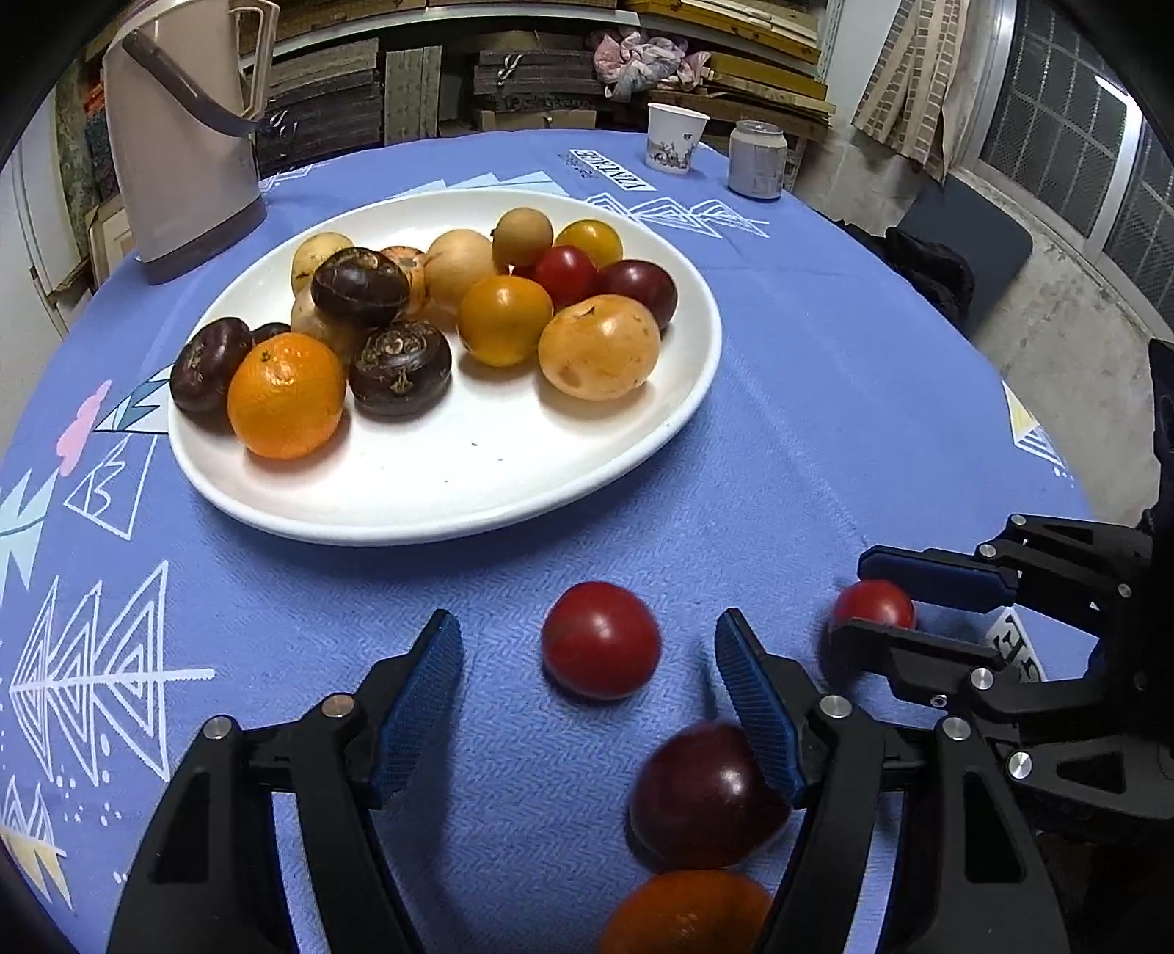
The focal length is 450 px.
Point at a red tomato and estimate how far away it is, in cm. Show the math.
Location: (601, 641)
Edge pixels: (541, 642), (662, 642)
Size in the image = 662 - 541 = 121 px
Actual size: about 3.1 cm
Distance = focal length * actual size / size in the image = 450 * 3.1 / 121 = 11.5 cm
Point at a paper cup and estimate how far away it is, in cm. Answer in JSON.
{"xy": [676, 140], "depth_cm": 38.2}
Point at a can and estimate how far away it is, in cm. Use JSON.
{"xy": [757, 161], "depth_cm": 36.0}
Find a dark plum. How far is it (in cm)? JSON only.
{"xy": [697, 796], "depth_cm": 8.3}
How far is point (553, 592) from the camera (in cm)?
14.0
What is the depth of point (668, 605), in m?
0.141
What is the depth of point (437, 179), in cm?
35.0
